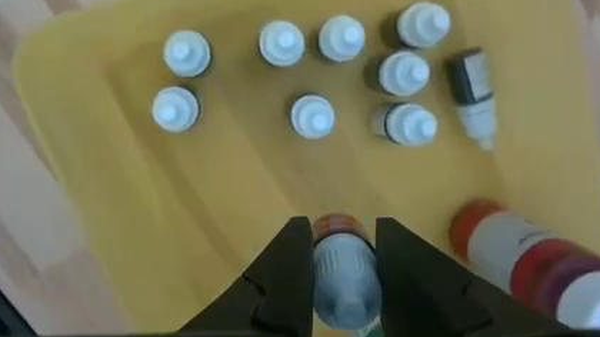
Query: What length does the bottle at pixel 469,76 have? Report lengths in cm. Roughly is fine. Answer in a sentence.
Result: In real life, the bottle at pixel 469,76 is about 5cm long.
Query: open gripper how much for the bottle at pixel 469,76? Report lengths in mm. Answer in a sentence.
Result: Edge to edge, the bottle at pixel 469,76 spans 17mm.
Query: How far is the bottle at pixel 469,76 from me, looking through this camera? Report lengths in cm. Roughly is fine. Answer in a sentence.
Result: Looking through the camera, the bottle at pixel 469,76 is about 21cm away.
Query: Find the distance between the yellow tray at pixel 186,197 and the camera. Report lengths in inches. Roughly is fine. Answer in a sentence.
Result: The z-distance from the camera to the yellow tray at pixel 186,197 is 9in.
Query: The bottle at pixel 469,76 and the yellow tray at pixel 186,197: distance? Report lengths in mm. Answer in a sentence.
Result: The actual distance between the bottle at pixel 469,76 and the yellow tray at pixel 186,197 is close to 145mm.
